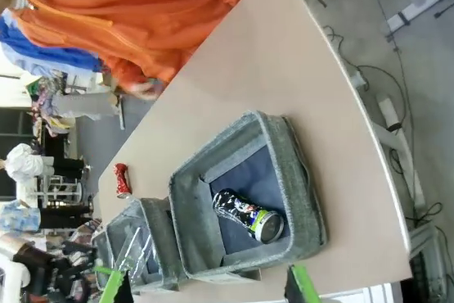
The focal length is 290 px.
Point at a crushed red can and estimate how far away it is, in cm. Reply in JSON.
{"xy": [123, 192], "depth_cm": 100.3}
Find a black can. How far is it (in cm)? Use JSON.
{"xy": [265, 223], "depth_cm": 44.6}
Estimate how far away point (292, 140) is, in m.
0.427
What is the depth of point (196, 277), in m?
0.547
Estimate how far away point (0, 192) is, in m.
5.353
